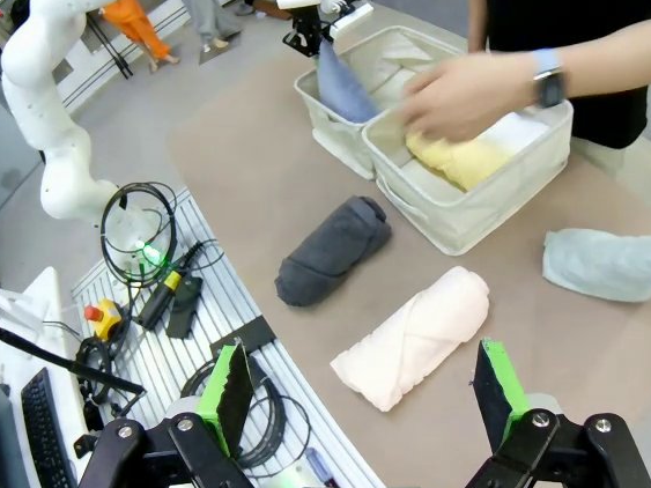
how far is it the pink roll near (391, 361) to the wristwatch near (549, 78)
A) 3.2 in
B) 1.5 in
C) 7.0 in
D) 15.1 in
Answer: D
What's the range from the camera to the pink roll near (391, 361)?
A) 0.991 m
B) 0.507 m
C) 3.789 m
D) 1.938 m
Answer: B
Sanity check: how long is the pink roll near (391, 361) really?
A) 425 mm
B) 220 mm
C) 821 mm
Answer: B
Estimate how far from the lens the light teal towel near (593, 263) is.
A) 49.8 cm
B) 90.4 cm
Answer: A
